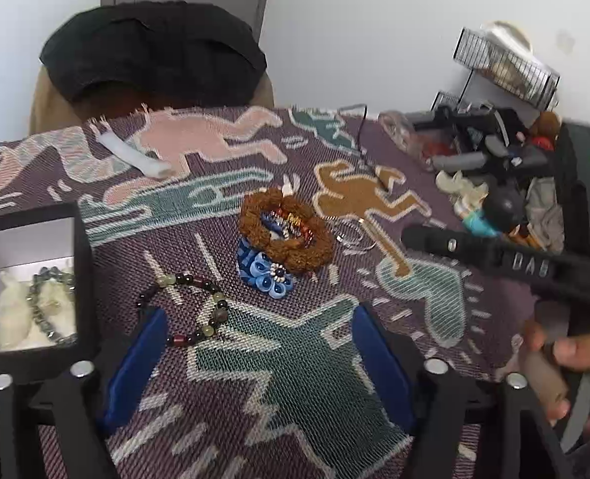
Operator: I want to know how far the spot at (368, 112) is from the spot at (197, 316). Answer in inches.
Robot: 42.5
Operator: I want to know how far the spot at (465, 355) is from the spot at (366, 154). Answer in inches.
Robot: 13.1
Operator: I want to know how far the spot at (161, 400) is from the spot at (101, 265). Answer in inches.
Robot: 4.9
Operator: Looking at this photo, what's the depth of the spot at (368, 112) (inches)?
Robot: 42.4
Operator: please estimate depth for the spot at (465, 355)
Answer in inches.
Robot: 9.7
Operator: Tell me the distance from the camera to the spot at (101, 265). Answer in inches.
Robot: 8.5
